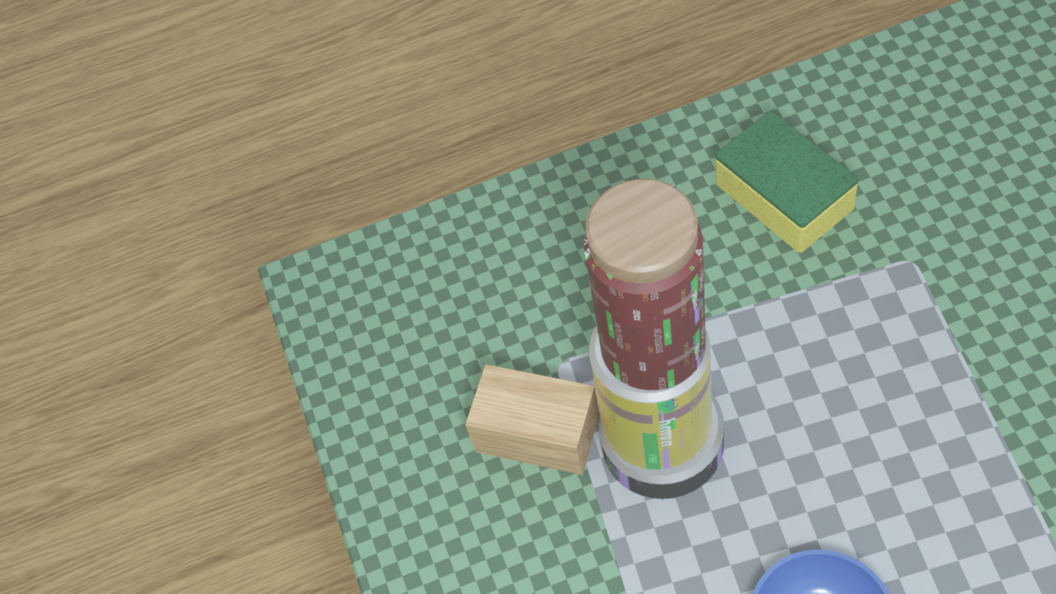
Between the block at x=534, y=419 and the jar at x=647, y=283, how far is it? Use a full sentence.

The estimated distance from the block at x=534, y=419 to the jar at x=647, y=283 is 241 mm.

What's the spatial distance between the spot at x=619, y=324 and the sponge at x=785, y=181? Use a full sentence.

The straight-line distance between the spot at x=619, y=324 and the sponge at x=785, y=181 is 309 mm.

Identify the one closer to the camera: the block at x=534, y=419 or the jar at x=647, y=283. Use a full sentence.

Between the block at x=534, y=419 and the jar at x=647, y=283, the one closer to the camera is the jar.

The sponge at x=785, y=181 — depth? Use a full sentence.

Seen from the camera, the sponge at x=785, y=181 lies at a depth of 1021 mm.

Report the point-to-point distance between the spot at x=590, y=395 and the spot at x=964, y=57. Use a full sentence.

The direct distance between the spot at x=590, y=395 and the spot at x=964, y=57 works out to 434 mm.

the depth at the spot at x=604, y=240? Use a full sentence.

The spot at x=604, y=240 appears at a camera distance of 724 mm.

